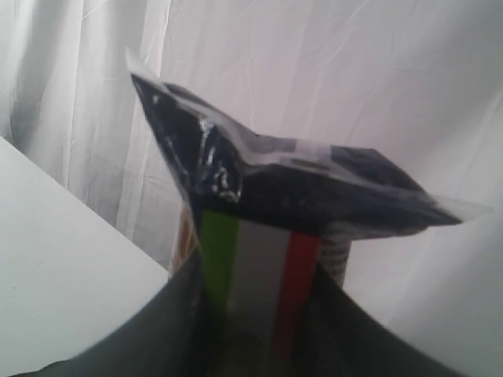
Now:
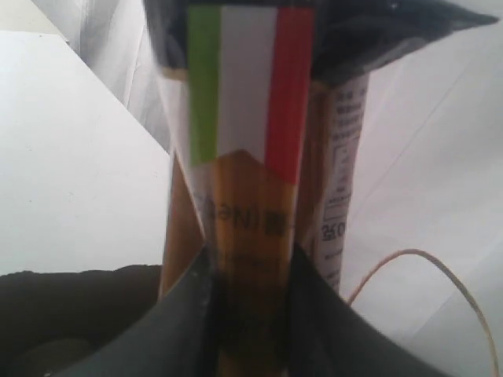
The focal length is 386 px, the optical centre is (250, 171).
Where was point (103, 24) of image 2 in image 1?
[33, 109]
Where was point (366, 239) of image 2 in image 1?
hidden
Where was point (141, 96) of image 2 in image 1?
[79, 172]
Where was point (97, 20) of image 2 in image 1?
[26, 105]
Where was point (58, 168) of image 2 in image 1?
out of view
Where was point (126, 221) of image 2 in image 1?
[74, 307]
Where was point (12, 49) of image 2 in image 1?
out of view
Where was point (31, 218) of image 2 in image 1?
out of view
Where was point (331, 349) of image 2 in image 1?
on the gripper
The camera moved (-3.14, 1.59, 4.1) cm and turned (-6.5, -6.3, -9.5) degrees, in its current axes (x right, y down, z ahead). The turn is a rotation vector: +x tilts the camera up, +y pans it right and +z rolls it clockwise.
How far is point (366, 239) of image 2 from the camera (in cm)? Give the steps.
In image 1: hidden, so can't triangulate
Depth by eye ~ 58.5 cm
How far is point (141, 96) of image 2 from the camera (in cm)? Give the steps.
In image 1: (79, 172)
Lens distortion: small
Without the rotation = (79, 172) rotated by (6.5, 6.3, 9.5) degrees = (132, 105)
Disparity in x = 132 - 141 = -9 px, too small to triangulate
Depth by eye ~ 94.6 cm
